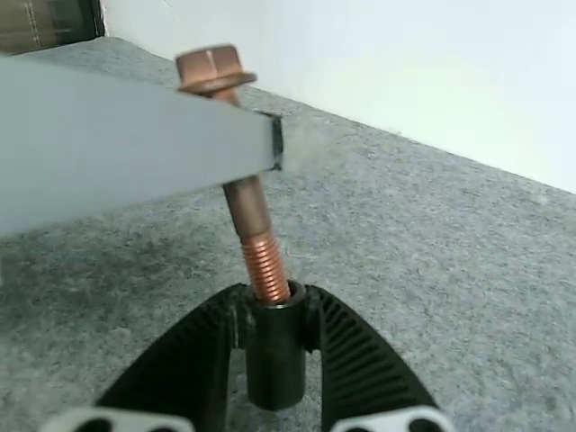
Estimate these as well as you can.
> What's the camera depth reading for the spot at pixel (x=397, y=177)?
The depth is 15.1 inches.
> How much more distant than the spot at pixel (x=456, y=379) is the spot at pixel (x=459, y=131)?
Just about 8.0 inches.
> The spot at pixel (x=401, y=108) — depth?
17.4 inches, roughly.
> Range to the spot at pixel (x=432, y=287)?
Estimated at 10.7 inches.
> How far does the camera sit from the spot at pixel (x=454, y=237)?
Looks like 12.5 inches.
> What depth does the camera see the spot at pixel (x=340, y=380) at?
3.5 inches, roughly.
